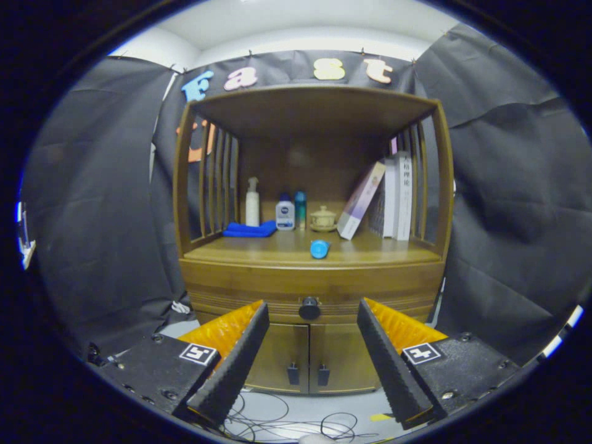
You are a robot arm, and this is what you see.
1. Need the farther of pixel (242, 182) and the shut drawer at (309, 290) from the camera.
pixel (242, 182)
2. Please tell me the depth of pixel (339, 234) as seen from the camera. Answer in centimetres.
57.7 centimetres
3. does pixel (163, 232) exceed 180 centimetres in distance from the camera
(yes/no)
no
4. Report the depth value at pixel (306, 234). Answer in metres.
0.587 metres
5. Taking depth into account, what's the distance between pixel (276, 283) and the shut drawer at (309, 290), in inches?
2.4 inches
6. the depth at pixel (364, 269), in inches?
12.6 inches
